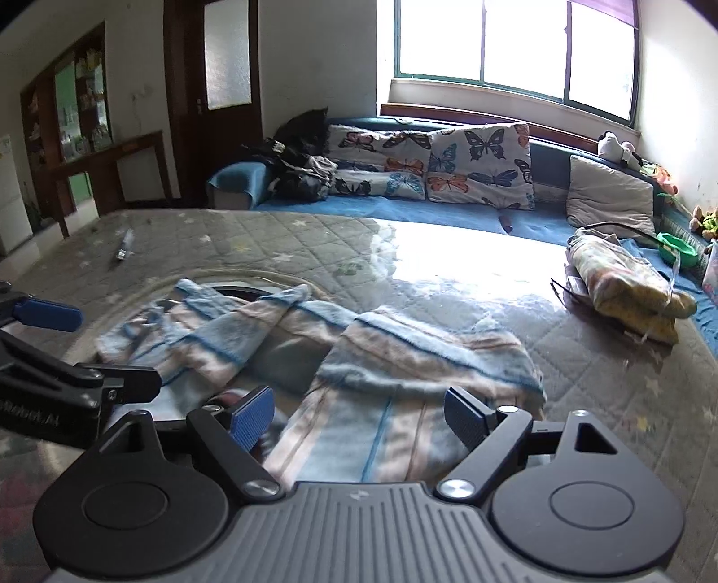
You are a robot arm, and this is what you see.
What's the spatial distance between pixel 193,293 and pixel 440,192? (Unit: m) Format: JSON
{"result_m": 1.48}
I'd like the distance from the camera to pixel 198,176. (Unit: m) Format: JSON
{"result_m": 2.43}
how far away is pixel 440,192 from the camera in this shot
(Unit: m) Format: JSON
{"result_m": 1.55}
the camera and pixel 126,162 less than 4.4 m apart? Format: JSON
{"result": true}
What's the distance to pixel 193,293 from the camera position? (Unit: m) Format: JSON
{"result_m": 0.32}
